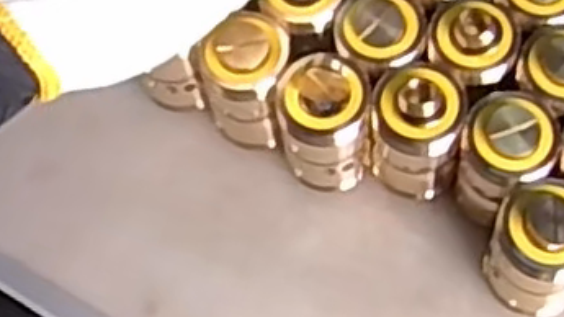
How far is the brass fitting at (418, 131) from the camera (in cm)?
42.9
